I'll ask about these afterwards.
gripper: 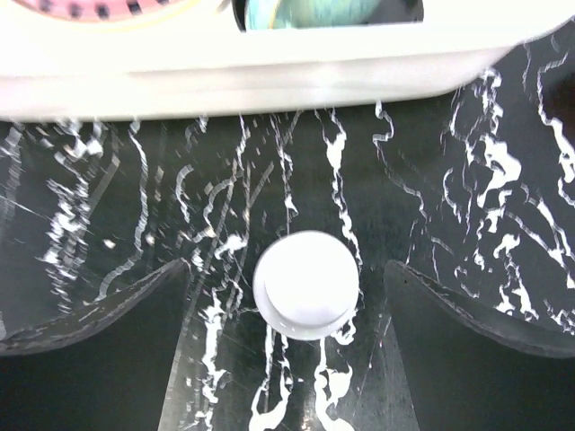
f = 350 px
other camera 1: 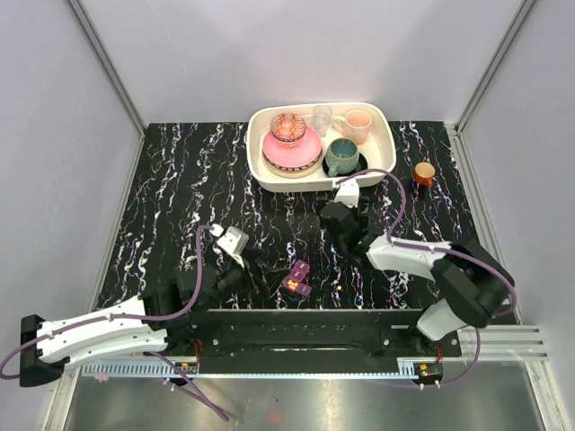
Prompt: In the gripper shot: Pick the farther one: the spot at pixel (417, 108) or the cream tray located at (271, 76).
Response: spot at pixel (417, 108)

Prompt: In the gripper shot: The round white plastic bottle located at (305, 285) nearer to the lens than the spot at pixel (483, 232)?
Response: yes

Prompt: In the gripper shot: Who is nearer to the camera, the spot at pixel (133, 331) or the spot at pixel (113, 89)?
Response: spot at pixel (133, 331)

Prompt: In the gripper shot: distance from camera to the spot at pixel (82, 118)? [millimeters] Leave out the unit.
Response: 246

